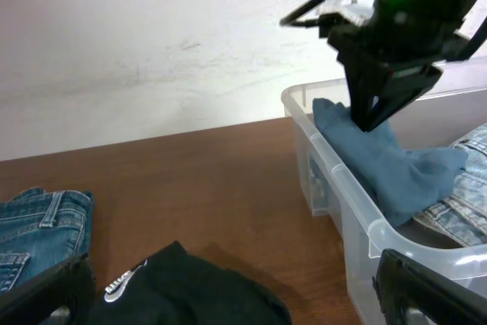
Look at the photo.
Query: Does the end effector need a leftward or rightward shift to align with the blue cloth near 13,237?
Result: Looks like left.
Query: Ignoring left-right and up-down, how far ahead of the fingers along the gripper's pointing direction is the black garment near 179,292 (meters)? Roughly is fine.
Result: About 0.10 m along the axis.
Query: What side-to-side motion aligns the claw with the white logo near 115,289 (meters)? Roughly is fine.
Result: Close to 0.10 m left.
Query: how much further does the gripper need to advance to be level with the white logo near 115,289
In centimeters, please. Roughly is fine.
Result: 9 cm.
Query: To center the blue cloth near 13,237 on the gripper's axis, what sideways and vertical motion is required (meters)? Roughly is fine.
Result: Shift 0.26 m left and 0.15 m down.
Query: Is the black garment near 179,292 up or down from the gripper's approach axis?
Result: The gripper should go down.
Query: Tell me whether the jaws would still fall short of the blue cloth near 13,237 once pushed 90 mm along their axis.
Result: yes
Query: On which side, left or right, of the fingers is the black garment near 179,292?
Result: Left for the black garment near 179,292.
